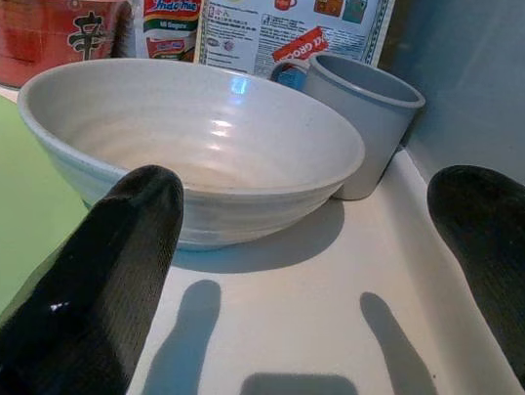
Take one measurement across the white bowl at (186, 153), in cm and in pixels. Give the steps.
Physical size ~ 12.1 cm
Edge pixels: (23, 118), (337, 187)
Apparent size = sqrt((337 - 23)**2 + (187 - 118)**2) = 321 px
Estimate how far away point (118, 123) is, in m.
0.228
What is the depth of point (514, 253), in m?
0.071
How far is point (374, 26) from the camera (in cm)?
29.8
